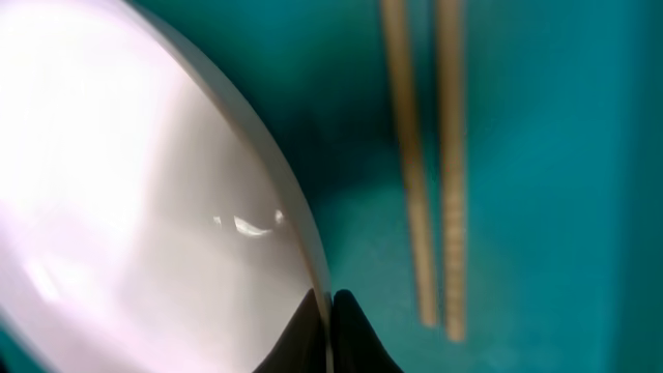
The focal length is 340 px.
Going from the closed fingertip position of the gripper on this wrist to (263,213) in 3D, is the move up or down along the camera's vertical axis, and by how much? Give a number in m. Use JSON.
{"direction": "up", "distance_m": 0.025}

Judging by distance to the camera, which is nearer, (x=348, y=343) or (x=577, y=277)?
(x=348, y=343)

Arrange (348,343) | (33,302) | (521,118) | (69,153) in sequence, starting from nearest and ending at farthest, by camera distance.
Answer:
1. (348,343)
2. (521,118)
3. (69,153)
4. (33,302)

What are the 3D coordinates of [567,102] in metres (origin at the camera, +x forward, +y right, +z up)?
(0.087, 0.062, 0.022)

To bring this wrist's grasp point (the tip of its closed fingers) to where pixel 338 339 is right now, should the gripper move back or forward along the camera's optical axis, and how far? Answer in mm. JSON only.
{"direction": "back", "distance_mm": 25}

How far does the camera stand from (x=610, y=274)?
0.329ft

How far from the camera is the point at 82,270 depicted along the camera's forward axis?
0.445 feet

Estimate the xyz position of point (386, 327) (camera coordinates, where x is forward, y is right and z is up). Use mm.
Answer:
(125, 22, -53)

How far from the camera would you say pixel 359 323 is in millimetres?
72

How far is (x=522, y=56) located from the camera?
0.09m

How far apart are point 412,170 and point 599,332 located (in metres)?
0.08

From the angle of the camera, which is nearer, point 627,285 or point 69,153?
point 627,285

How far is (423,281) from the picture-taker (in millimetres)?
115

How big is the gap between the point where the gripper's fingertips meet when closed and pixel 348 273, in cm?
2.6

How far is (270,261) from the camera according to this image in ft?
0.38

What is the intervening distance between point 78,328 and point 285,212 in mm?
111

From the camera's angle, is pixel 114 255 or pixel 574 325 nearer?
pixel 574 325

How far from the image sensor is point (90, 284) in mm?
137

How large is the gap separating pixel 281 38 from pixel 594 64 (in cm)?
8.1

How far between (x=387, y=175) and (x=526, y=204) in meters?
0.04

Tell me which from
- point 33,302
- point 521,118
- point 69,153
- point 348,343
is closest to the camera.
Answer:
point 348,343

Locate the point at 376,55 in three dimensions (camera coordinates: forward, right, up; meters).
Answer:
(0.093, 0.013, 0.036)

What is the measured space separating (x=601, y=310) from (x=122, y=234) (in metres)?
0.17

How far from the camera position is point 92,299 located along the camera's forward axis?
138 millimetres

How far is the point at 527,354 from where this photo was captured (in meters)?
0.12

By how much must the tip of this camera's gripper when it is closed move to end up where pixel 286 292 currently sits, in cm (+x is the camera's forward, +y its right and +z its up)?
(2.2, -1.4, -0.2)
